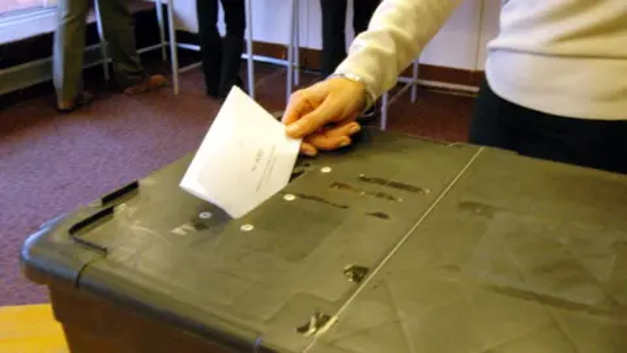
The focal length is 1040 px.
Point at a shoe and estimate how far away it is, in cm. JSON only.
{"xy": [148, 84], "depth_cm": 494.5}
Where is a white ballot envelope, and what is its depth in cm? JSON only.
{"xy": [242, 157], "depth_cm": 148.6}
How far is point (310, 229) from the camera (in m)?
1.38
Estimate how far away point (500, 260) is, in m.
1.31
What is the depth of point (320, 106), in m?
1.67
